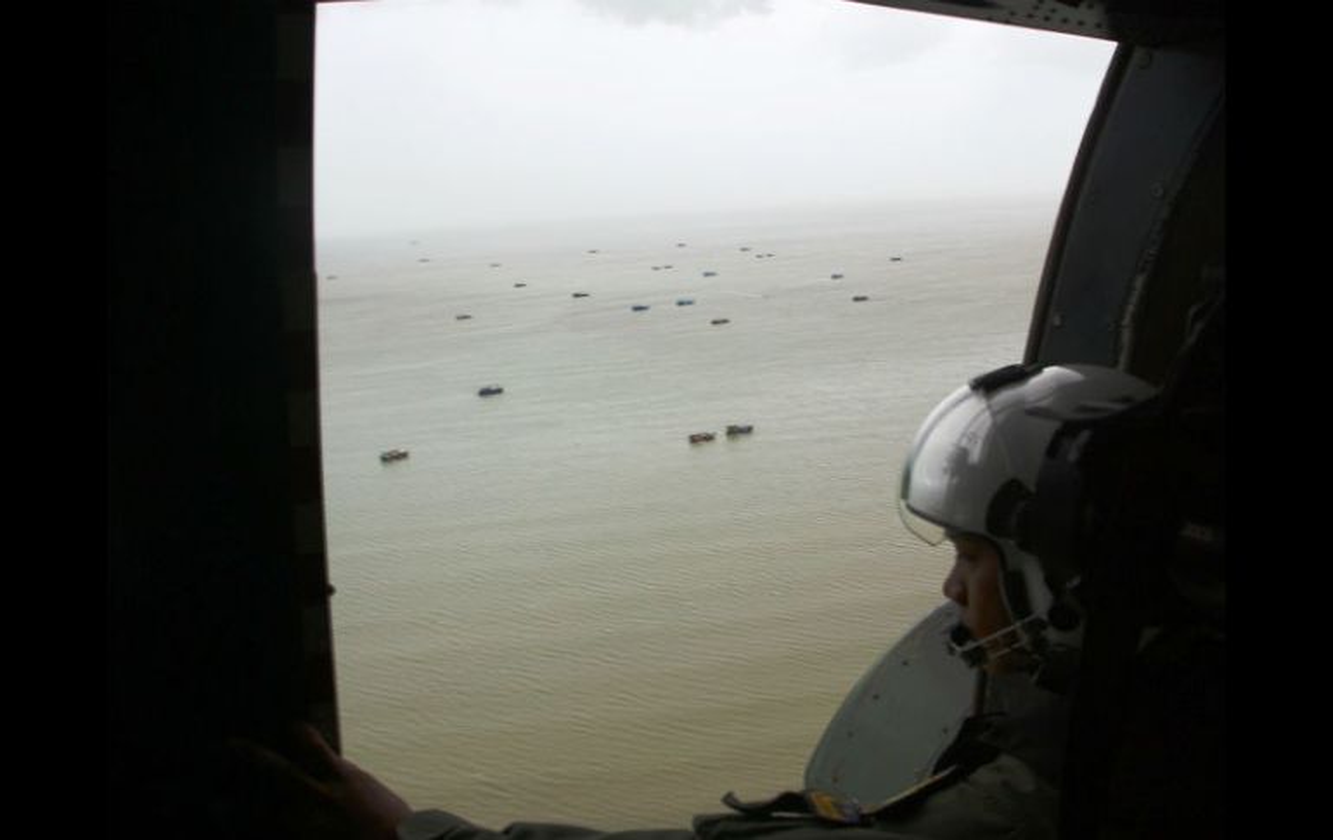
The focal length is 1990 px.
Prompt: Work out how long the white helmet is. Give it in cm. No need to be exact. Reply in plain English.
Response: Estimated 27 cm.

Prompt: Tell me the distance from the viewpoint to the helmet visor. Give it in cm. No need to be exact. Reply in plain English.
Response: It's about 187 cm away.

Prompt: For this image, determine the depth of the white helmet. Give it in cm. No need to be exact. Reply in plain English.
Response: Close to 182 cm.

